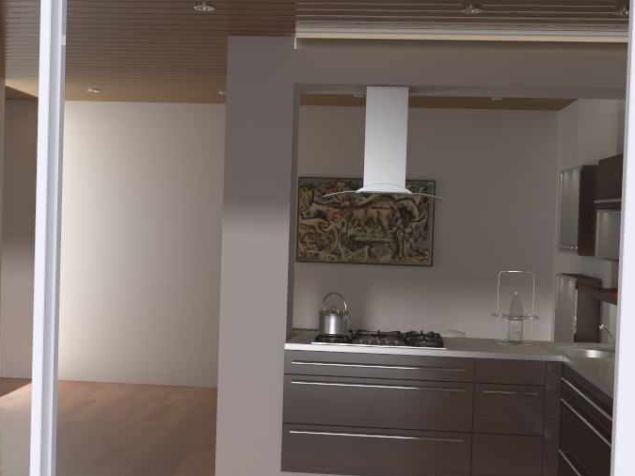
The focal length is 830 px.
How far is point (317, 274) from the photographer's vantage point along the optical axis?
310 inches

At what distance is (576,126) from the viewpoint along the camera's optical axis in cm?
701

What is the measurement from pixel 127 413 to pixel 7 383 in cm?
170

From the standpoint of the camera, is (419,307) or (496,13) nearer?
(496,13)

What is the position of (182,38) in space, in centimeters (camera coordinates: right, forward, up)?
(-81, 502, 121)

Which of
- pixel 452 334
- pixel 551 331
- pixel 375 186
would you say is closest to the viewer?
pixel 375 186

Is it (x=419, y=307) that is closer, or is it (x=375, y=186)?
(x=375, y=186)

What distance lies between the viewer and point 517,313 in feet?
16.8

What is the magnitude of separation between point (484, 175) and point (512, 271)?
8.83ft

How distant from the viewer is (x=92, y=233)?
8009mm

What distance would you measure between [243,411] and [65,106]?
4.29 metres

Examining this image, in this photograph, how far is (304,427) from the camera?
4859 mm

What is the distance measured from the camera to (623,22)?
433 cm

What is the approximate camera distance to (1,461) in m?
5.38

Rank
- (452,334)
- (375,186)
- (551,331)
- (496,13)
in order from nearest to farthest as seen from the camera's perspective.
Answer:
(496,13), (375,186), (452,334), (551,331)

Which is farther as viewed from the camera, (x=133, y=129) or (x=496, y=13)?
(x=133, y=129)

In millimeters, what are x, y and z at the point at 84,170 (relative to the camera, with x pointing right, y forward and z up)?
(-2245, 8002, 647)

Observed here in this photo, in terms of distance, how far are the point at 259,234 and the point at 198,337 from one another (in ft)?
10.7

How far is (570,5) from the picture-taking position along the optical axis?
13.2 ft

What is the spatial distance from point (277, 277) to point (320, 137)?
3.14 metres

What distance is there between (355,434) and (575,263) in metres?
2.42

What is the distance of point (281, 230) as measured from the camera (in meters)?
4.93

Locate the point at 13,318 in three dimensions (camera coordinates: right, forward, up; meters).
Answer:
(-2.96, 8.08, -0.78)
